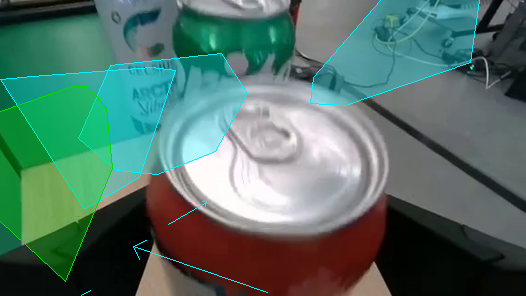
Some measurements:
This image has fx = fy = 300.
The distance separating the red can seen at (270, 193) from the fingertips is 41 mm.
